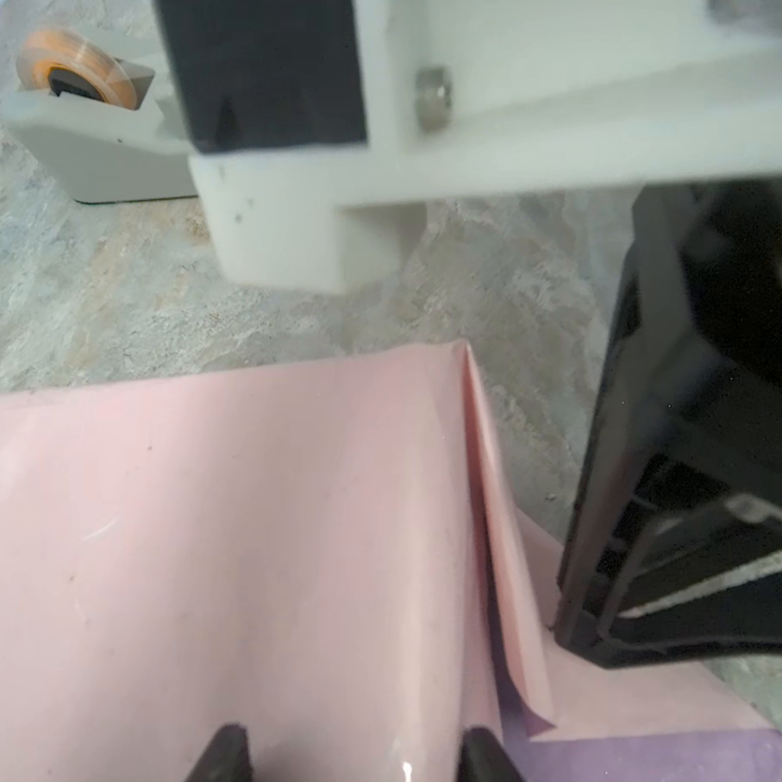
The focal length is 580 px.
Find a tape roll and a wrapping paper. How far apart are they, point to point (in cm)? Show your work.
Tape roll: pixel (54, 50), depth ≈ 24.9 cm
Wrapping paper: pixel (65, 578), depth ≈ 12.6 cm
Gap across the image ≈ 19.3 cm
Depth gap = 24.9 − 12.6 = 12.3 cm
Total distance = √(gap across the image² + depth gap²) = √(19.3² + 12.3²) = 22.9 cm
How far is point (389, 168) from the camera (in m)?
0.075
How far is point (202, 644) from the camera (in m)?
0.102
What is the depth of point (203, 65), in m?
0.075
